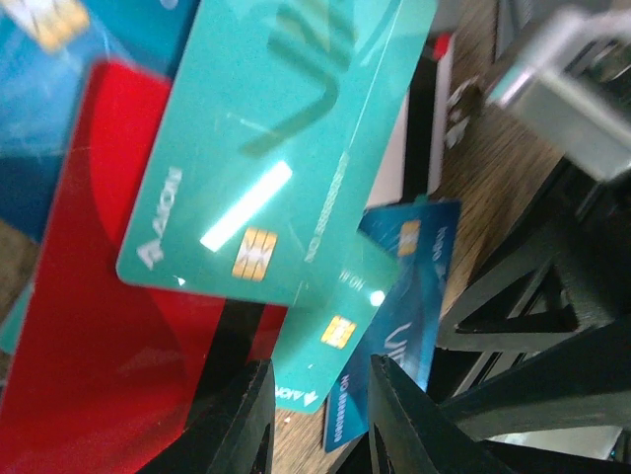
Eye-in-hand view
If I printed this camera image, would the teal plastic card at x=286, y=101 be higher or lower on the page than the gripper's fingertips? higher
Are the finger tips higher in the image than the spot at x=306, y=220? no
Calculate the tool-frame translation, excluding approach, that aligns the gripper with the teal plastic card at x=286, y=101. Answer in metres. 0.008 m to the left, then 0.064 m up
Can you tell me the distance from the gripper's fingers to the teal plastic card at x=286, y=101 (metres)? 0.066 m
